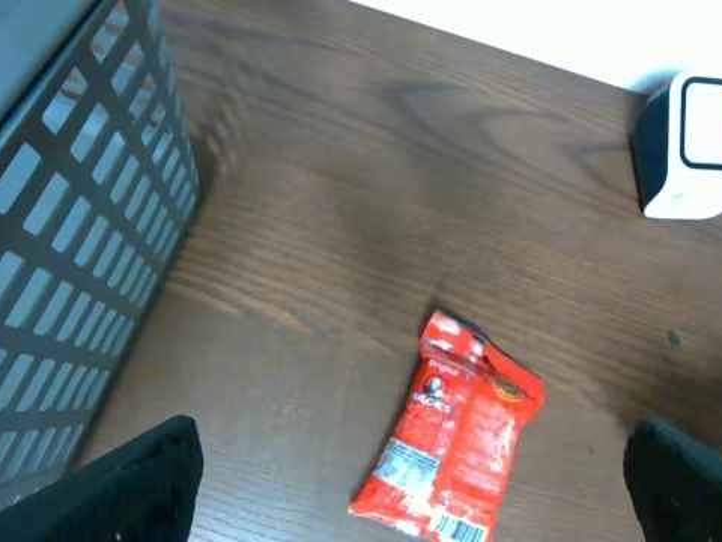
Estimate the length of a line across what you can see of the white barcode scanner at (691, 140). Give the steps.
Real span ~ 13.9 cm
Edges: (691, 74), (691, 219)
Span in pixels = 219 - 74 = 145 px
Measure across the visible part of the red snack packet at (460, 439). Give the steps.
Real span ~ 9.3 cm
Edges: (401, 414), (512, 462)
Span in pixels = sqrt((512 - 401)**2 + (462 - 414)**2) = 121 px
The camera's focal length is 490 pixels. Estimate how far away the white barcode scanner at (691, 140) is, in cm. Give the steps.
Depth = focal length * real span / span in pixels = 490 * 13.9 / 145 = 47.0 cm
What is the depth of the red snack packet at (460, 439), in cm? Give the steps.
Depth = focal length * real span / span in pixels = 490 * 9.3 / 121 = 37.7 cm
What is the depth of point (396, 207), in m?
0.46
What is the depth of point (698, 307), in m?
0.48
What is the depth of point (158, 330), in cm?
39.4
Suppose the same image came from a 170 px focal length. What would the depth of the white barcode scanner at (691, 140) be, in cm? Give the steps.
Depth = focal length * real span / span in pixels = 170 * 13.9 / 145 = 16.3 cm
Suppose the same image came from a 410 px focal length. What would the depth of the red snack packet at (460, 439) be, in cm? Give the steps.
Depth = focal length * real span / span in pixels = 410 * 9.3 / 121 = 31.5 cm
